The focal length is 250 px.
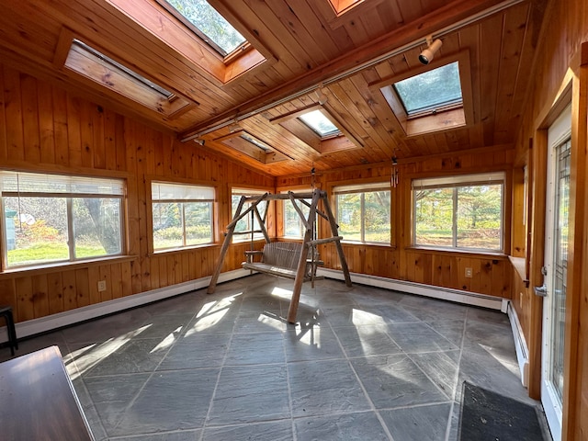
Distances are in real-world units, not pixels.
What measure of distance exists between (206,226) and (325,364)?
3.35 m

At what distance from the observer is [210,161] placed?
4.59 m

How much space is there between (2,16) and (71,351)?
3010 mm

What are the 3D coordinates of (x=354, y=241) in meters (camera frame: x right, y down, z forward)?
(1.17, 0.40, 4.82)

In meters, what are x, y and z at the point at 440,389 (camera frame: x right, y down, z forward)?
(1.13, 1.30, 1.92)

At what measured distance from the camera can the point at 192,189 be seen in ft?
14.4

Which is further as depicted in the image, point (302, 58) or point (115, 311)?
point (115, 311)

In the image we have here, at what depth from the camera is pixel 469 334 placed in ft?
8.93

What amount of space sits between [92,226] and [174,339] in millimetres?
1945

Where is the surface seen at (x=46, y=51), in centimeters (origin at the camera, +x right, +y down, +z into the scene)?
(-237, -162, 238)

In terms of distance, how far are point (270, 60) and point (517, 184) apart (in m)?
3.29

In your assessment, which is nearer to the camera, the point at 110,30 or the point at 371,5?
the point at 371,5

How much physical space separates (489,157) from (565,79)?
254 centimetres

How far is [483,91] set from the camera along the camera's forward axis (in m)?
2.34

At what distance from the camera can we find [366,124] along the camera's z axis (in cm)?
313

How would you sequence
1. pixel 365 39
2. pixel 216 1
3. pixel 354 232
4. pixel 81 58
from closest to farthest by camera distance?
pixel 216 1 → pixel 365 39 → pixel 81 58 → pixel 354 232

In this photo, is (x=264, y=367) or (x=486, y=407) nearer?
(x=486, y=407)

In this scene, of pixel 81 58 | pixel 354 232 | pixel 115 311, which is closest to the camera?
pixel 81 58

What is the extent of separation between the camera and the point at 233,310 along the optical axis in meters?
3.48

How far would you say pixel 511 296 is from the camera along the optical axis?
3170 millimetres

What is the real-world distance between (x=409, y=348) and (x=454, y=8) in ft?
9.13

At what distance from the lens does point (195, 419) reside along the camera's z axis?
5.49 ft

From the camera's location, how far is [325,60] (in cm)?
218
